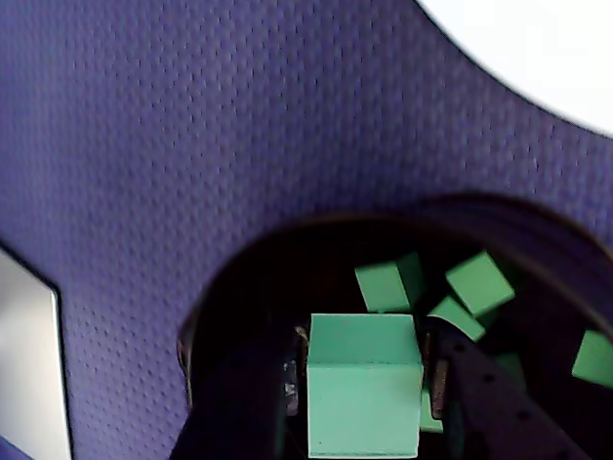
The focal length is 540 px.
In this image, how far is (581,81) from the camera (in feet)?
0.56

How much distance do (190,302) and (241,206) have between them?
0.06 metres

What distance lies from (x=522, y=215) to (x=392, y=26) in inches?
3.59

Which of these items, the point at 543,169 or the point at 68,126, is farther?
the point at 68,126

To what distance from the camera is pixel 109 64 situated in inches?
9.92

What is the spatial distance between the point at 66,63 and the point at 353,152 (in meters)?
0.18

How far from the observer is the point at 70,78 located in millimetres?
266

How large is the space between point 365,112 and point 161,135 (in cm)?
10.2

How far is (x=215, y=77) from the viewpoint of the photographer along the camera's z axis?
23.1 cm

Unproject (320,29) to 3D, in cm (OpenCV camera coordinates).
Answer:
(0.5, -8.3, 21.0)

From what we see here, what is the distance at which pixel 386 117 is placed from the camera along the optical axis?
8.30 inches

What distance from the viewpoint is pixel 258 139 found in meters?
0.23

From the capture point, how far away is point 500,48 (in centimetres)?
17.7

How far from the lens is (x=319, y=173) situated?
0.752 feet

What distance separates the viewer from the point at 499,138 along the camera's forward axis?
7.61 inches

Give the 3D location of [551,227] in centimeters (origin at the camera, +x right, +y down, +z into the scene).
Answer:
(9.6, -0.1, 19.2)

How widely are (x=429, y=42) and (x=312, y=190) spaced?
3.22 inches

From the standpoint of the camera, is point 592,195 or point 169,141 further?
point 169,141

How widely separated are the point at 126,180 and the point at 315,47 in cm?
12.1

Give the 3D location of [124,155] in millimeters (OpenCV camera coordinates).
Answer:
(-96, -38, 261)

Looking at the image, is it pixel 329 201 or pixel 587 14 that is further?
pixel 329 201
